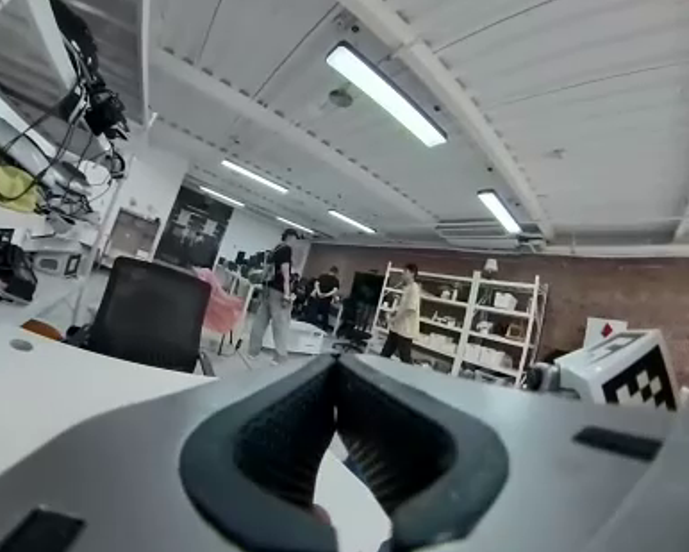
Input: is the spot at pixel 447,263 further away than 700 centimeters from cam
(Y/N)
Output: N
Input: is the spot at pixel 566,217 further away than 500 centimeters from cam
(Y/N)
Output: N
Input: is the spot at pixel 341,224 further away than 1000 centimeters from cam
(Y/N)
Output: N
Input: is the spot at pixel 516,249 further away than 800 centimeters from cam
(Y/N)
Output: N
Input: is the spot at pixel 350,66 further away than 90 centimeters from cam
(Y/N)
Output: Y
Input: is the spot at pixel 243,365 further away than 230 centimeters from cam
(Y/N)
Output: Y
